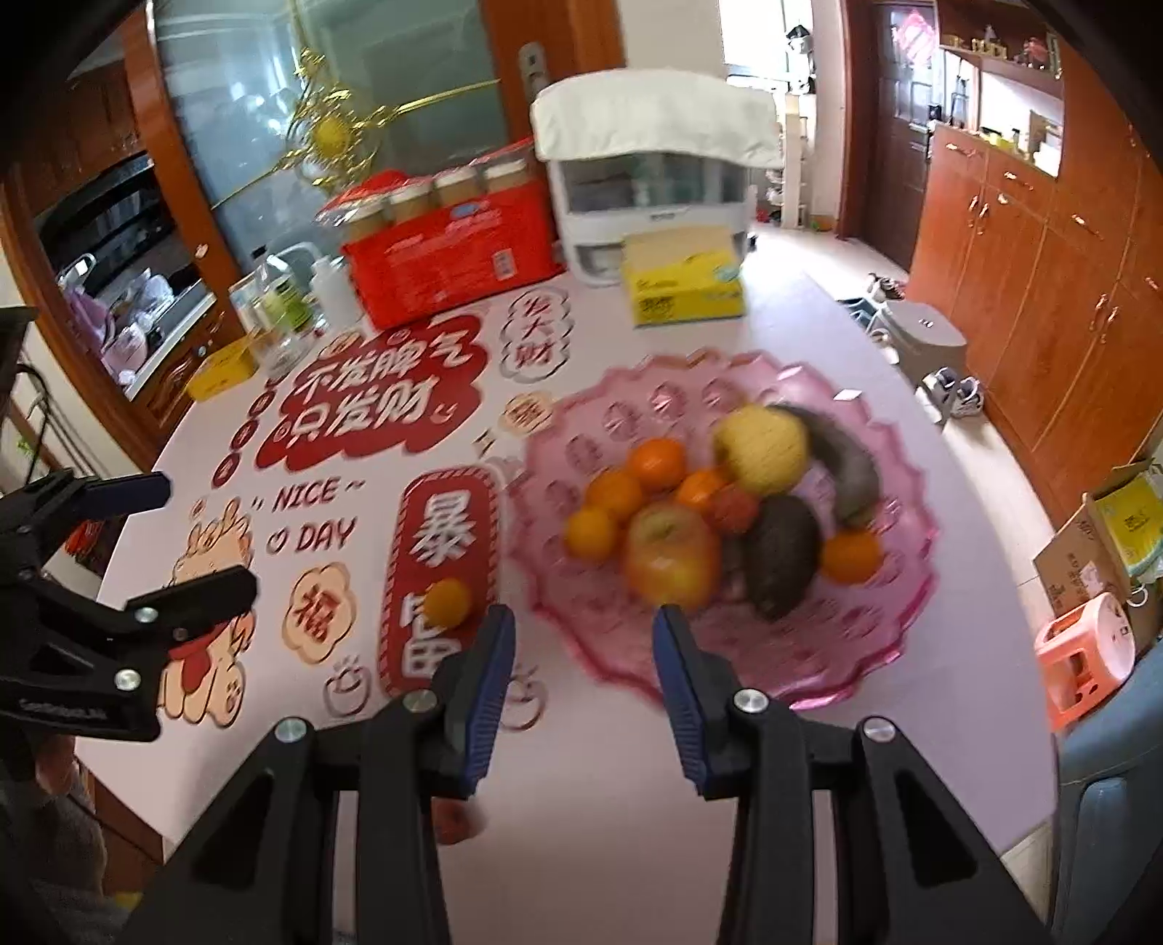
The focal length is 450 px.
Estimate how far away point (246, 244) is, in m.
0.576
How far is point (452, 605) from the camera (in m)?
0.284
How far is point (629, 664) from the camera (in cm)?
20.6
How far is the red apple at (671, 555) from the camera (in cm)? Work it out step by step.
True size: about 5.7 cm
Opposite edges: (624, 546), (719, 565)
Apparent size = sqrt((719 - 624)^2 + (565 - 546)^2) = 97 px
Distance from the camera = focal length * true size / apparent size = 450 * 5.7 / 97 = 26.4 cm
